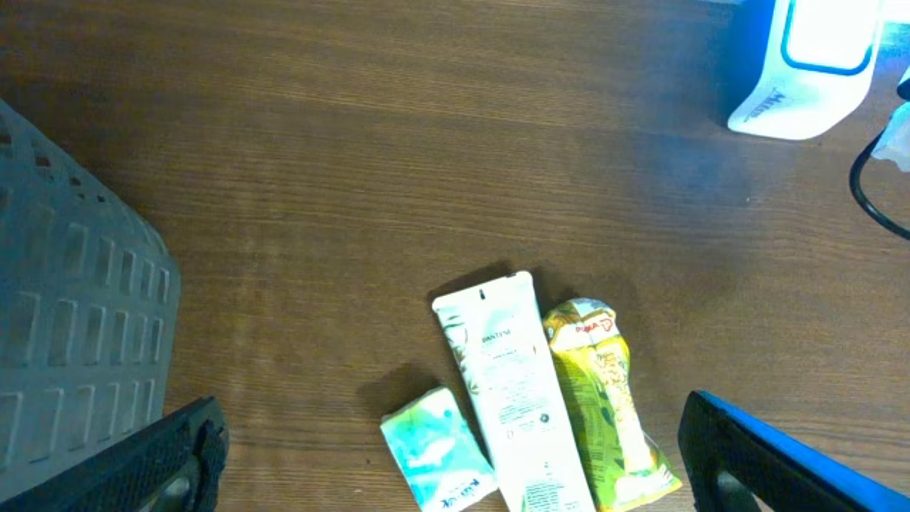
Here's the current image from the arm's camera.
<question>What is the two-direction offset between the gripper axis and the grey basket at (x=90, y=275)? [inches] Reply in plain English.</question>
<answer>The alignment correction needed for the grey basket at (x=90, y=275) in the gripper's frame is 6.8 inches left and 1.2 inches down.</answer>
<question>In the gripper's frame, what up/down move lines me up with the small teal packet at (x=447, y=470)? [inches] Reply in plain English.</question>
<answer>The TCP, moving up or down in the end effector's frame to center on the small teal packet at (x=447, y=470), needs to go 7.4 inches down.</answer>
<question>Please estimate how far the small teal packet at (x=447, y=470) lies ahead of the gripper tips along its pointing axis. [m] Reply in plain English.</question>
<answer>To be level with the small teal packet at (x=447, y=470), the gripper must still advance 0.140 metres.</answer>
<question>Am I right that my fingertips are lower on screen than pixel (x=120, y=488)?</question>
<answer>No.</answer>
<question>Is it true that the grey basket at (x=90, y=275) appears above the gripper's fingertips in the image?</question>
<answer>Yes.</answer>
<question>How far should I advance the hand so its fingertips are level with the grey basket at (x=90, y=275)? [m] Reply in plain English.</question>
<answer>The approach-axis offset between the TCP and the grey basket at (x=90, y=275) is 0.118 metres.</answer>
